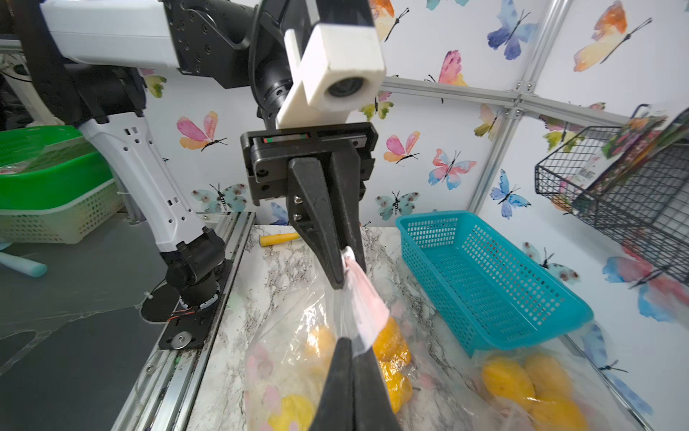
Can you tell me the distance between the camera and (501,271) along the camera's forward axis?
0.601 metres

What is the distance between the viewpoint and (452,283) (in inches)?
23.60

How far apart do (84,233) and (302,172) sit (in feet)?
2.466

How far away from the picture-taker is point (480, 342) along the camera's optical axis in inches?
15.77

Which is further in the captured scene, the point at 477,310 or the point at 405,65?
the point at 405,65

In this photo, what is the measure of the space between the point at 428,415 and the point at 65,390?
0.539 metres

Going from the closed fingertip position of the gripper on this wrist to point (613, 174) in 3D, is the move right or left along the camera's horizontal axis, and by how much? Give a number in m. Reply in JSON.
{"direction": "right", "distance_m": 0.393}

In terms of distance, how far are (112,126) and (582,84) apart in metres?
0.855

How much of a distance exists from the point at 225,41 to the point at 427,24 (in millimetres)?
567

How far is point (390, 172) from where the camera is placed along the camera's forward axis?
2.470 ft

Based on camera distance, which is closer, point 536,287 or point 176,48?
point 176,48

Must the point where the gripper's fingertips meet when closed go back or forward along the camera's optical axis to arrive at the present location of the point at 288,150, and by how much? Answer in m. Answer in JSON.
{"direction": "forward", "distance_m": 0.051}

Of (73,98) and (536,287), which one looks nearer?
(73,98)

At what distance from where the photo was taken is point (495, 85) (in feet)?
2.130

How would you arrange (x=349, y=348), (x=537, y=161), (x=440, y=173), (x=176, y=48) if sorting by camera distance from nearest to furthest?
(x=349, y=348), (x=176, y=48), (x=537, y=161), (x=440, y=173)

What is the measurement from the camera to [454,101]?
66.2 cm

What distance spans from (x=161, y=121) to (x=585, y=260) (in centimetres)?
102.7

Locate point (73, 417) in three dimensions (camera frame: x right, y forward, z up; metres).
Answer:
(-0.370, 0.326, -0.256)

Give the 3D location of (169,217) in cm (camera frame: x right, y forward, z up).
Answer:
(-26.9, 36.6, -0.4)

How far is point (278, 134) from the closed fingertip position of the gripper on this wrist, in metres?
0.123

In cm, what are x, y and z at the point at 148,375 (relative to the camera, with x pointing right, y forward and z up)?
(-30.8, 37.5, -23.4)

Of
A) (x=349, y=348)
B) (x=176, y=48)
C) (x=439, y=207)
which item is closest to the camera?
(x=349, y=348)

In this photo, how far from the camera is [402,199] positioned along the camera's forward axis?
0.806 m

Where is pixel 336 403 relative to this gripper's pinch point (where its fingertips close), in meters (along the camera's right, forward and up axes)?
(-0.003, -0.031, 0.004)

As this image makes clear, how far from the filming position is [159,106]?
58.2 cm

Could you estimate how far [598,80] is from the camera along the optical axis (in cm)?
49.4

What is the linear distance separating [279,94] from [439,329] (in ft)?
1.651
